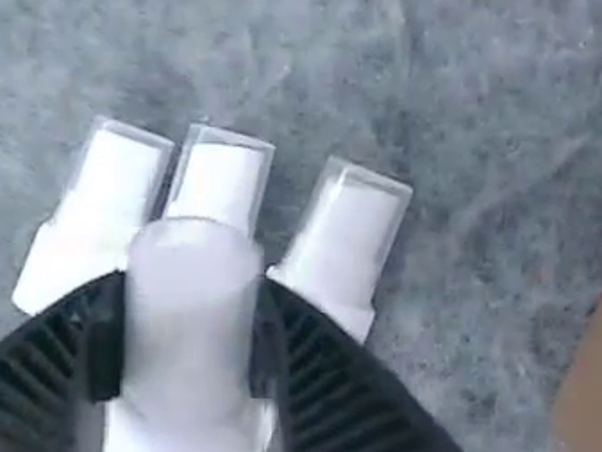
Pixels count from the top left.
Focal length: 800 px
The surface at x=370, y=340 and the surface at x=204, y=383: which one is nearer to the camera?

The nearer one is the surface at x=204, y=383.

Work out which of the surface at x=118, y=395 and the surface at x=218, y=75 is closer to the camera.

It's the surface at x=118, y=395.

How far apart, point to point, are the surface at x=118, y=395 and the surface at x=256, y=143?

Around 6.4 centimetres, point to point.

what depth is the surface at x=315, y=224 at

Its depth is about 16.3 centimetres.

Distance, the surface at x=317, y=136 to the surface at x=315, y=224?

Looks like 2.0 centimetres.

camera to the surface at x=256, y=143 distance pls

16.9 centimetres or so.

How far from the camera would you say the surface at x=317, y=136 is?

Looks like 17.0 centimetres.

